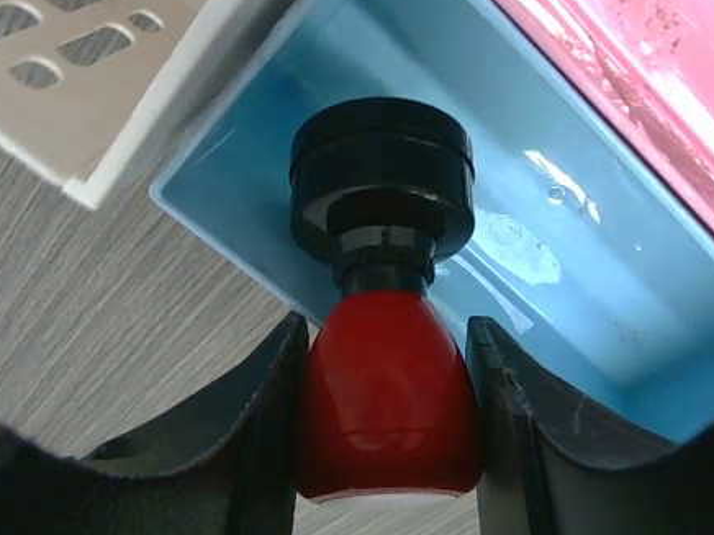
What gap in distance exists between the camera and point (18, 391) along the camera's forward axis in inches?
11.29

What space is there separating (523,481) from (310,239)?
0.080 m

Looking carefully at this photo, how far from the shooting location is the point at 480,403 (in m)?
0.111

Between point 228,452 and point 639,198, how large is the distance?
14.9cm

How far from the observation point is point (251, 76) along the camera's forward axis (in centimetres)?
11.4

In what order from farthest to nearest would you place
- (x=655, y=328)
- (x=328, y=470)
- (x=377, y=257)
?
(x=655, y=328), (x=377, y=257), (x=328, y=470)

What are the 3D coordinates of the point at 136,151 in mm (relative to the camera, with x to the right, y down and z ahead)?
(-36, -19, 107)

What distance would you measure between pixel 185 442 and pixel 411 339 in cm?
4.9

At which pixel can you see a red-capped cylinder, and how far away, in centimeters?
(384,403), 10.6 centimeters

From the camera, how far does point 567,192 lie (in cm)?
18.4

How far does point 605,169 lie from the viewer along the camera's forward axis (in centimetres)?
17.7

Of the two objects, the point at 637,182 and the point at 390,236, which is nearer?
the point at 390,236

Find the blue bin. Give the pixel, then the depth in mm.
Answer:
[621,288], 198 mm

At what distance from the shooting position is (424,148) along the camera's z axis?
0.132m

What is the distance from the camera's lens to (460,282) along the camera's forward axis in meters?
0.209

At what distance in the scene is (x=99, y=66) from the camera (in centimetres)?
13.5

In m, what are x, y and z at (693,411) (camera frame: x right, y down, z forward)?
(0.106, 0.046, 0.196)

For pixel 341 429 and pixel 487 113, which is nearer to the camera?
pixel 341 429

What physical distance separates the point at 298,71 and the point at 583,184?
8.8cm
